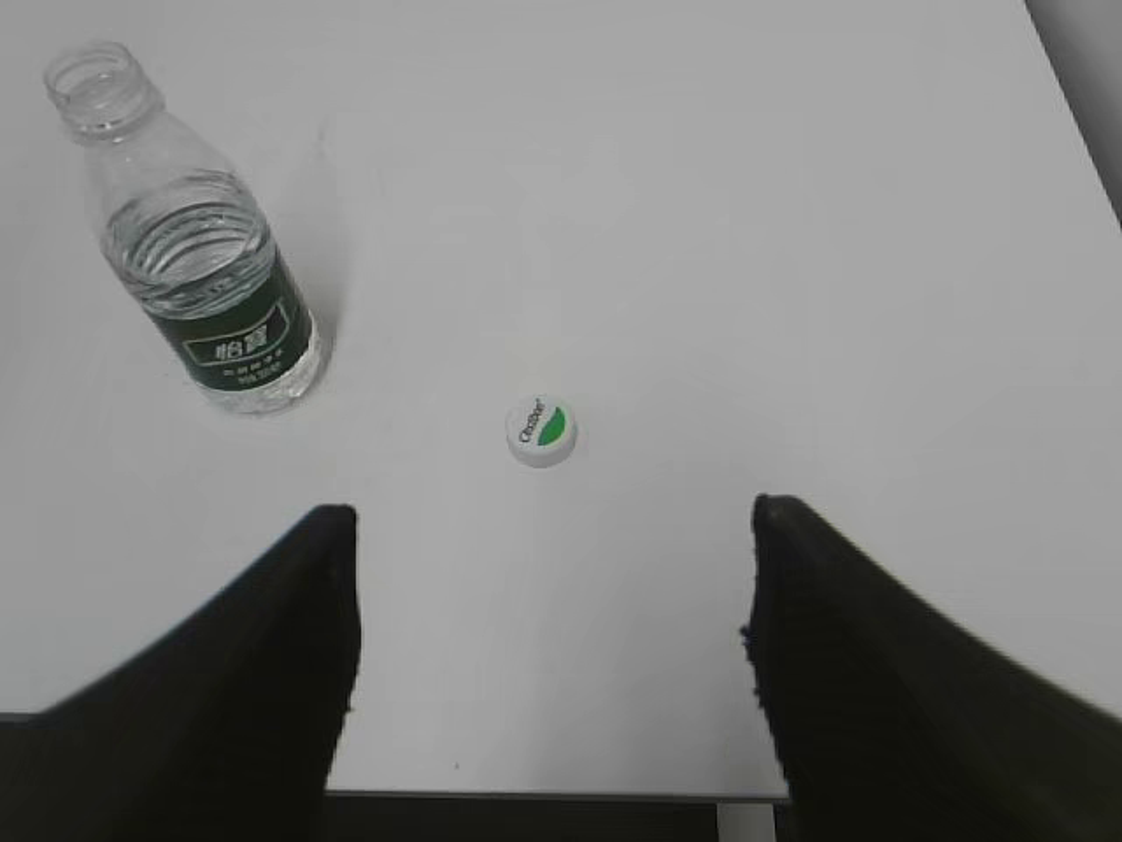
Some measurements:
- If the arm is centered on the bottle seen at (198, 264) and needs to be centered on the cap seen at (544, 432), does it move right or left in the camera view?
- Right
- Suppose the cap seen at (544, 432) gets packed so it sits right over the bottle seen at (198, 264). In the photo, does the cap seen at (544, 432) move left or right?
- Left
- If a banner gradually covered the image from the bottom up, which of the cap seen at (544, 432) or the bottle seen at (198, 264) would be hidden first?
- The cap
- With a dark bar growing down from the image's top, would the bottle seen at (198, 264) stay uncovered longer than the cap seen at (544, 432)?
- No
